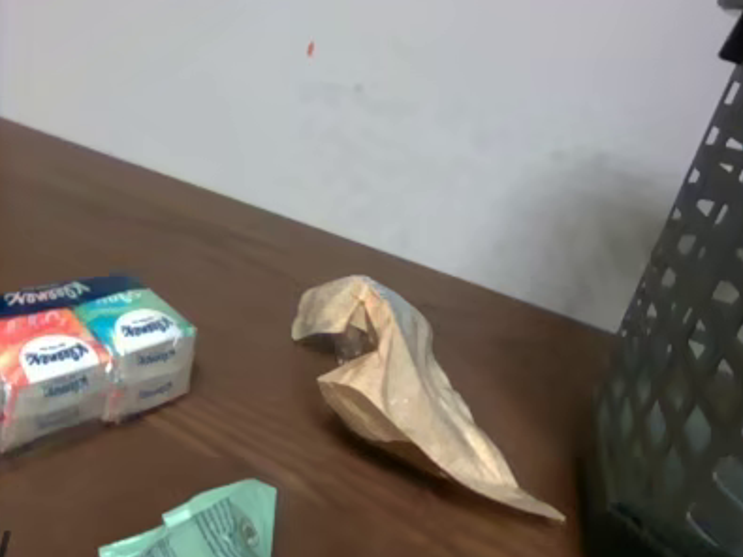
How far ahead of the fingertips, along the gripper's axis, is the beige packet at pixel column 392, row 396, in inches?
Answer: approx. 8.6 inches
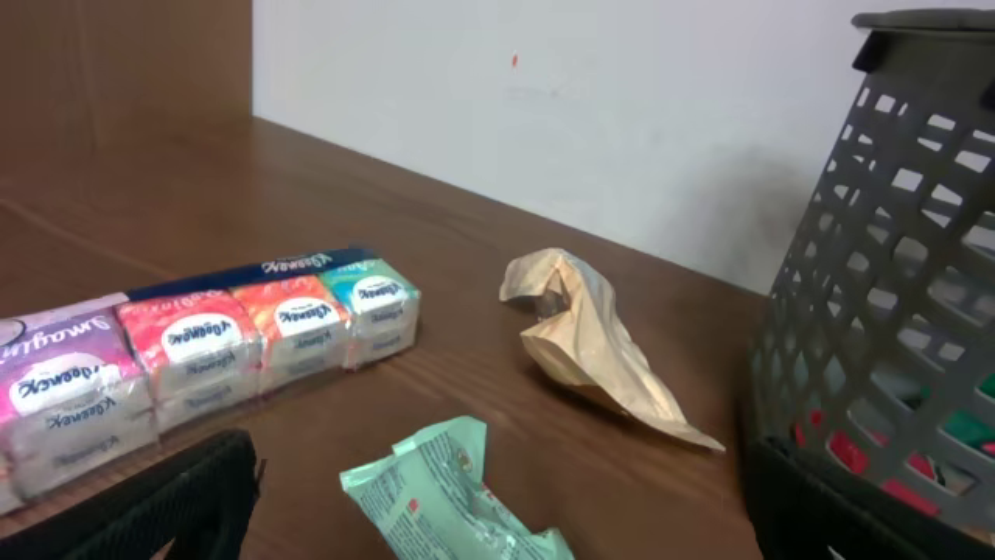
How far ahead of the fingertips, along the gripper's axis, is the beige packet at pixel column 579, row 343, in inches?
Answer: approx. 8.6 inches
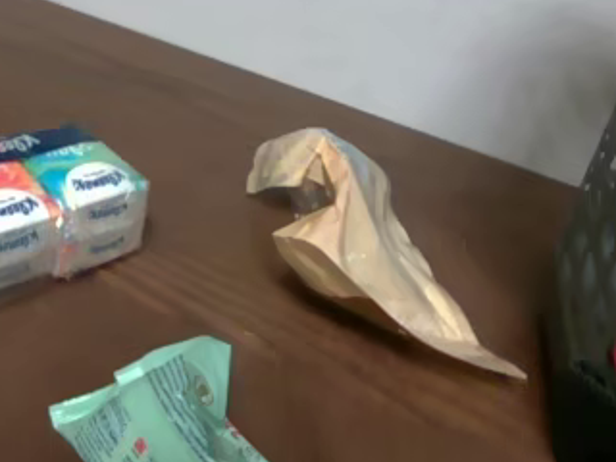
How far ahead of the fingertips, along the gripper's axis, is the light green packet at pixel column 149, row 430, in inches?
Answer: approx. 3.8 inches
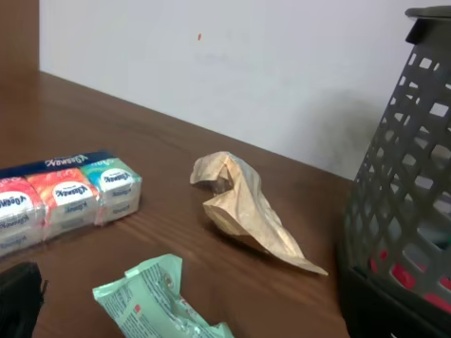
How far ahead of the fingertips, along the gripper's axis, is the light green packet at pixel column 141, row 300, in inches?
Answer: approx. 3.8 inches
